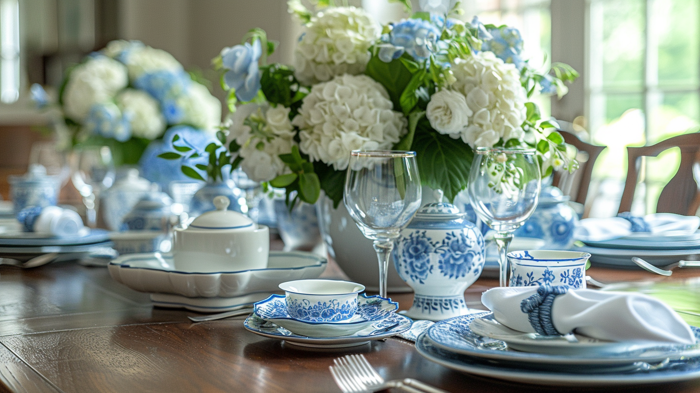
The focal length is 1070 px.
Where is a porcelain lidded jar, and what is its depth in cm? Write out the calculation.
Pixel: (439, 261)
Opposite edges: (436, 320), (440, 198)
Apparent size = √((440 - 436)² + (320 - 198)²) = 122 px
Real size ≈ 16.1 cm
Depth = focal length × real size / apparent size = 1070 × 16.1 / 122 = 141.2 cm
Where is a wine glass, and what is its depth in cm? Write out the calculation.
Pixel: (382, 198)
Opposite edges: (382, 151), (382, 296)
Apparent size = 296 - 151 = 145 px
Real size ≈ 17.8 cm
Depth = focal length × real size / apparent size = 1070 × 17.8 / 145 = 131.4 cm
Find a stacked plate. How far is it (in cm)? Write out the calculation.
Pixel: (214, 282)
Opposite edges: (118, 281), (321, 272)
Apparent size = √((321 - 118)² + (281 - 272)²) = 203 px
Real size ≈ 28.9 cm
Depth = focal length × real size / apparent size = 1070 × 28.9 / 203 = 152.3 cm
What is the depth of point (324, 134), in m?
1.543
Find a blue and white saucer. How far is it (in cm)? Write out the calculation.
Pixel: (330, 342)
Opposite edges: (245, 329), (409, 328)
Apparent size = √((409 - 245)² + (329 - 328)²) = 164 px
Real size ≈ 19.5 cm
Depth = focal length × real size / apparent size = 1070 × 19.5 / 164 = 127.2 cm
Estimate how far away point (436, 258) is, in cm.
139.8
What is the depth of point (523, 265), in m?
1.273
